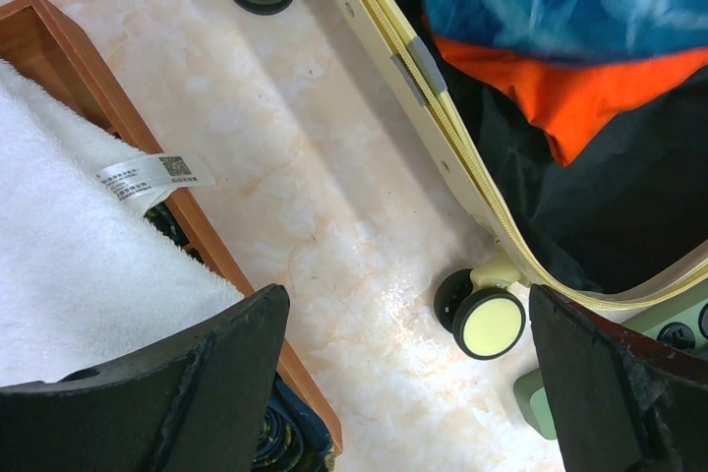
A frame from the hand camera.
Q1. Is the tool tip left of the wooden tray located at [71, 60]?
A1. nope

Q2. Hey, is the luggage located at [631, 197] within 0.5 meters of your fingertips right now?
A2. yep

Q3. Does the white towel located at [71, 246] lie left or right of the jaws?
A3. left

